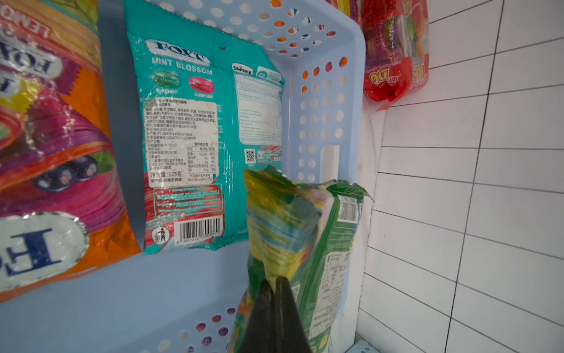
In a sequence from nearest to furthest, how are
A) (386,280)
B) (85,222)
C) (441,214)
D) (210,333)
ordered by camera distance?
(85,222) → (210,333) → (441,214) → (386,280)

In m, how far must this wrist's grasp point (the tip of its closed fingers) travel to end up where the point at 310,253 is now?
0.02

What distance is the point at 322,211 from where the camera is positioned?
0.338 ft

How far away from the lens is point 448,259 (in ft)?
1.11

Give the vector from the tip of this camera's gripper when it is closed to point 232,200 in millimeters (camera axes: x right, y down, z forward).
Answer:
(-35, -32, 71)

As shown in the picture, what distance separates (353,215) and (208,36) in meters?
0.17

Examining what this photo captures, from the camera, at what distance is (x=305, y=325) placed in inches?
4.33

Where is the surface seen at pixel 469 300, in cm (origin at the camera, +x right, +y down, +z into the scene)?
(31.4, 18.4, 31.4)

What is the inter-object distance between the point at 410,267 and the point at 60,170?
494 mm

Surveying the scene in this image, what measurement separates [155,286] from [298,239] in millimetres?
150

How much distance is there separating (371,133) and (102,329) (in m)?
0.41

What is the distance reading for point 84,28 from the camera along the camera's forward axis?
10.4 cm

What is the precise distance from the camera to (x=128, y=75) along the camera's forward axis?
0.463 feet

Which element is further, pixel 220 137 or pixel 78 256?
pixel 220 137

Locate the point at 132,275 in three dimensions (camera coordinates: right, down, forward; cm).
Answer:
(-11.2, 7.3, 15.6)

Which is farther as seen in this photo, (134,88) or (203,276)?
(203,276)

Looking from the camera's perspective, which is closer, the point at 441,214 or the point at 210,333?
the point at 210,333

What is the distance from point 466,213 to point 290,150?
319 millimetres

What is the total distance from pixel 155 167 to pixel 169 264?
0.281 feet

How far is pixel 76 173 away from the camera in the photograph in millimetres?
106

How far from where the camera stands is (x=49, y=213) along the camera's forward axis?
0.10m

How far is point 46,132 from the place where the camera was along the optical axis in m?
0.10

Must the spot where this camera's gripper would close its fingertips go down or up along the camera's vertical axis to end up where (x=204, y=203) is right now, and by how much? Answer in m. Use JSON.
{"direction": "up", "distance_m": 0.031}

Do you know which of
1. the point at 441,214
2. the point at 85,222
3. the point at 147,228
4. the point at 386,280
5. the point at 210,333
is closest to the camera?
the point at 85,222

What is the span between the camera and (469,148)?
1.061ft

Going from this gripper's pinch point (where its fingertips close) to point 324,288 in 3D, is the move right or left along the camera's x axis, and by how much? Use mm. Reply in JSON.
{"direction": "right", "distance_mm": 29}

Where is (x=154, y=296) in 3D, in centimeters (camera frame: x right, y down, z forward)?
(-10.1, 9.5, 16.7)
